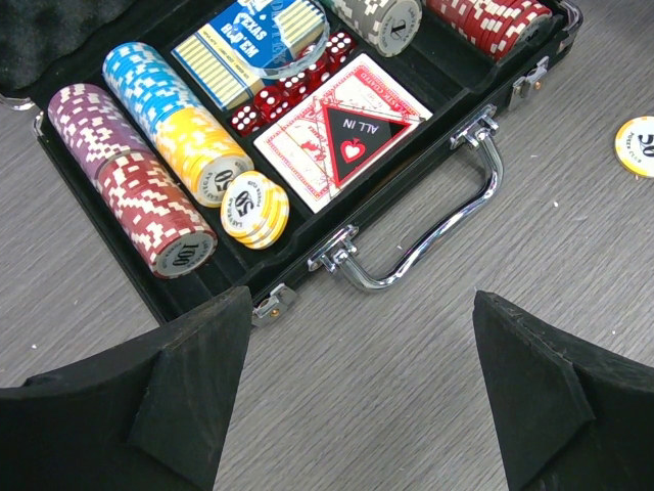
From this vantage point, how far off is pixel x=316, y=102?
Approximately 270 millimeters.

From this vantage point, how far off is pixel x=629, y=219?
Approximately 235 millimeters.

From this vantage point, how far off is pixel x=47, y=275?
Approximately 311 millimeters.

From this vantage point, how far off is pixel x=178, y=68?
Approximately 304 millimeters.

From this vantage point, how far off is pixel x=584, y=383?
Approximately 71 millimeters.

